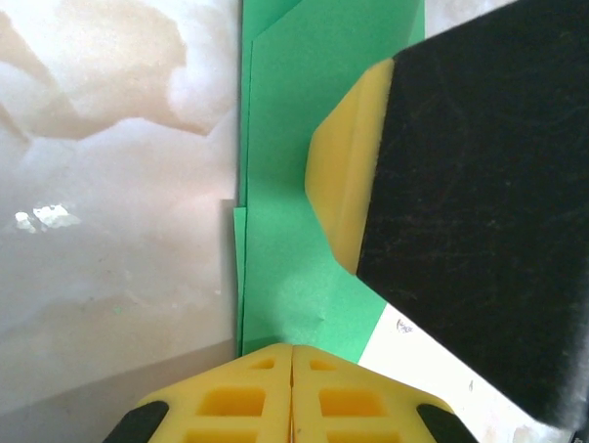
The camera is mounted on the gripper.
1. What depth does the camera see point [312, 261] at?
0.105 m.
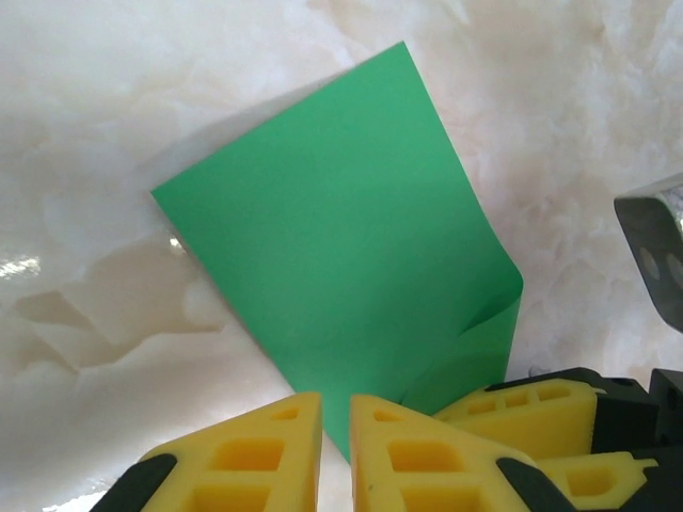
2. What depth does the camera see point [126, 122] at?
0.101 m.
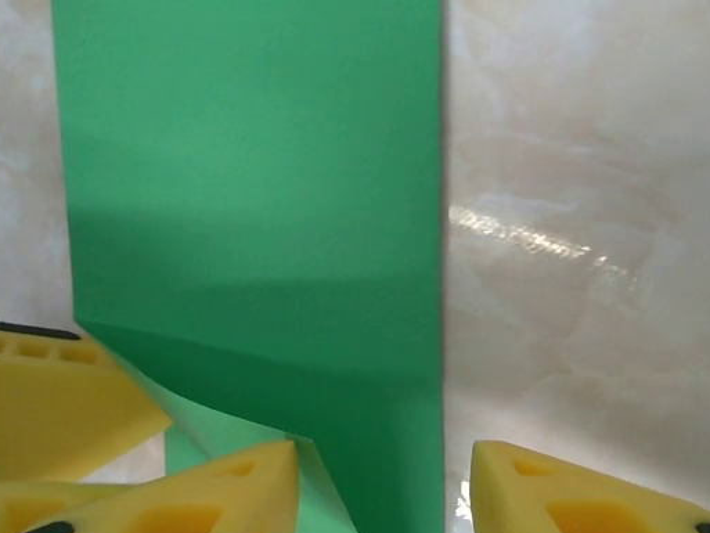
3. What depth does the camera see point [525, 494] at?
0.069 m.
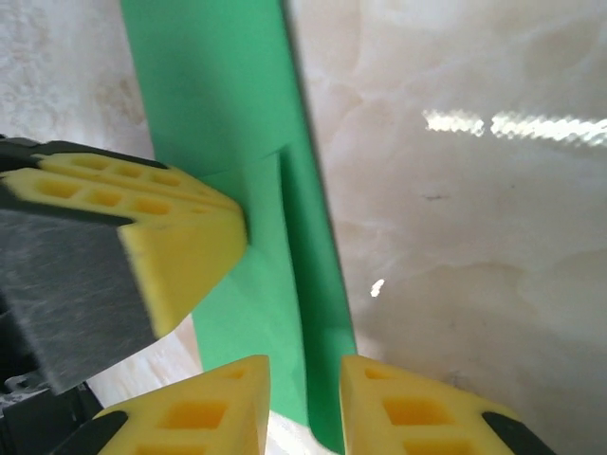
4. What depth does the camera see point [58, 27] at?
0.215 m.
